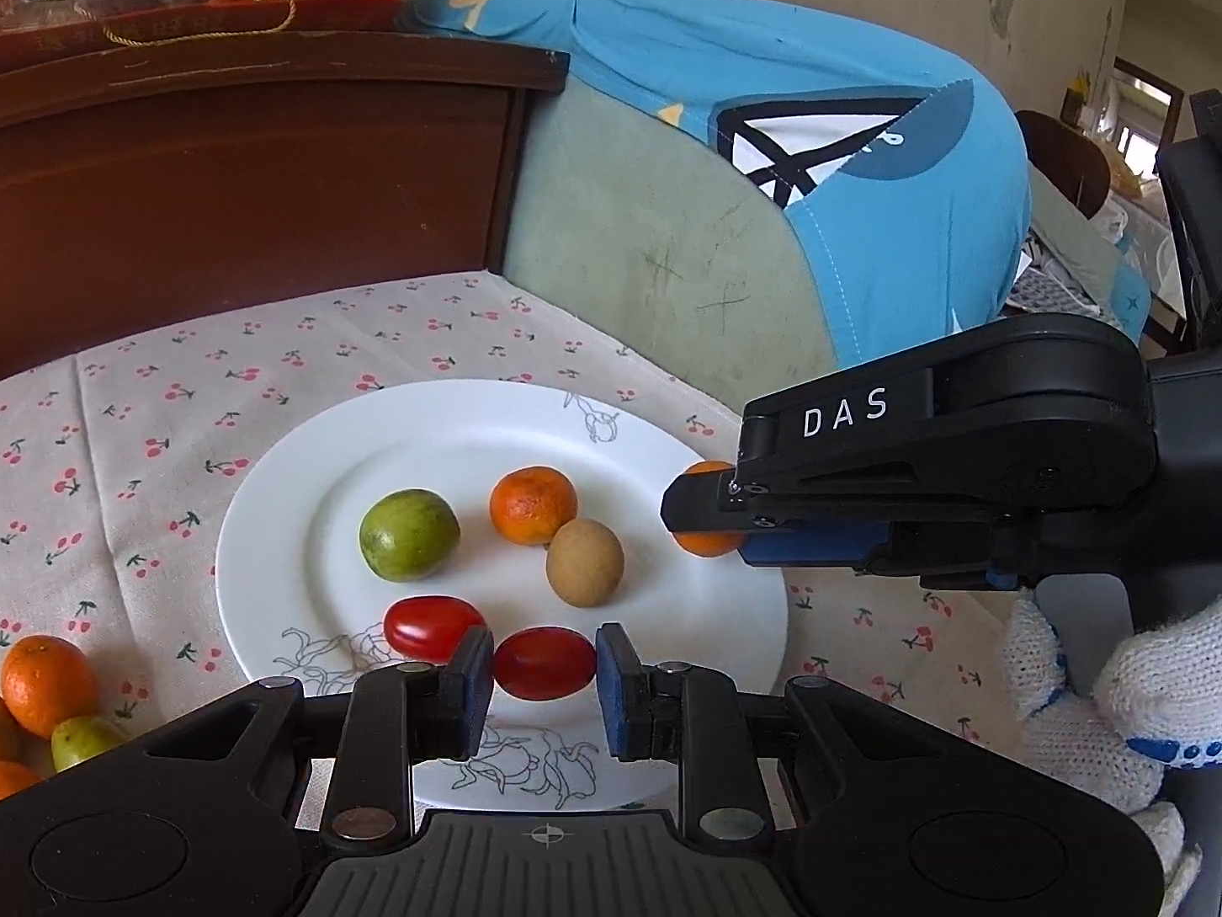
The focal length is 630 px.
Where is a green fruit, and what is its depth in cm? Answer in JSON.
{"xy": [411, 531], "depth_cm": 19.4}
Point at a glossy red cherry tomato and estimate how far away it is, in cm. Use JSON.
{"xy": [424, 626], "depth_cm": 17.6}
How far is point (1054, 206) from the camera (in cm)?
105.1
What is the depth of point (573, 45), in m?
0.340
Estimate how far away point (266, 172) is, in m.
0.305
